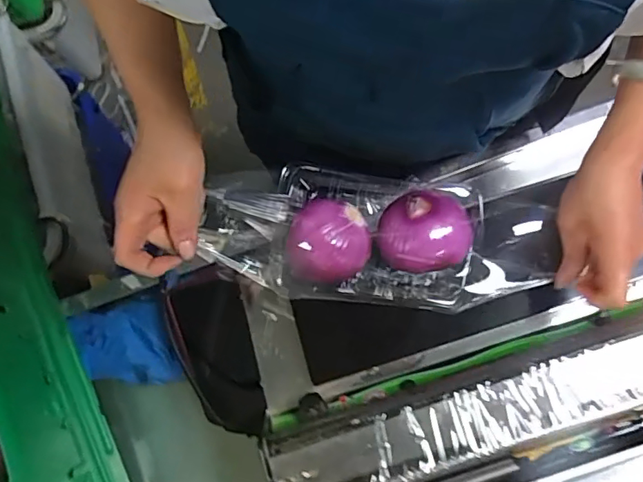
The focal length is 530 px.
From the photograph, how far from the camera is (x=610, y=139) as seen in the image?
15.70 inches

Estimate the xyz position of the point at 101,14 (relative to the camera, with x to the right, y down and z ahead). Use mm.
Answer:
(-157, -164, 395)

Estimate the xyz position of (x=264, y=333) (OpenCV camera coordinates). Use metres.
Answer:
(-0.052, 0.087, 0.506)

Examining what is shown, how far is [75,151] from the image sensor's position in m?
1.02

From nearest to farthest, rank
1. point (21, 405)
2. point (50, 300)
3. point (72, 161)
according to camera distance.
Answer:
point (21, 405) → point (50, 300) → point (72, 161)

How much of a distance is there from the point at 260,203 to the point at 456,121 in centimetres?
18.2

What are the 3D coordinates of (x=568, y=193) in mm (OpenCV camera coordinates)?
(204, -40, 417)

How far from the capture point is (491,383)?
406 millimetres

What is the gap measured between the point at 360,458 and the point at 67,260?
589 millimetres

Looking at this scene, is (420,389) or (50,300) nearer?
(420,389)

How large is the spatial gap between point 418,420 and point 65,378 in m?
0.35

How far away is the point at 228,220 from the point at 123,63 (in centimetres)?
14.6

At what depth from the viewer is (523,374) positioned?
40.8cm

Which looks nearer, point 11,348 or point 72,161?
point 11,348

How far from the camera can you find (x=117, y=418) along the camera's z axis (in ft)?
1.94

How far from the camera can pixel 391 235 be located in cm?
43.4

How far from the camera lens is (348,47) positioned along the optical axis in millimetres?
319

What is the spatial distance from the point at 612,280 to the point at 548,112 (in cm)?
24.2

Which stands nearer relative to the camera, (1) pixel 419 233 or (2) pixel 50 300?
(1) pixel 419 233

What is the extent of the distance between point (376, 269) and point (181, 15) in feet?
0.85

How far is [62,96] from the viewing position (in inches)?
39.83

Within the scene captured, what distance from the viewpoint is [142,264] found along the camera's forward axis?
0.41m

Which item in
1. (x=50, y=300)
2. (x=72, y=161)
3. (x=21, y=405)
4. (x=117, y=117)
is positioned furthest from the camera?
(x=117, y=117)
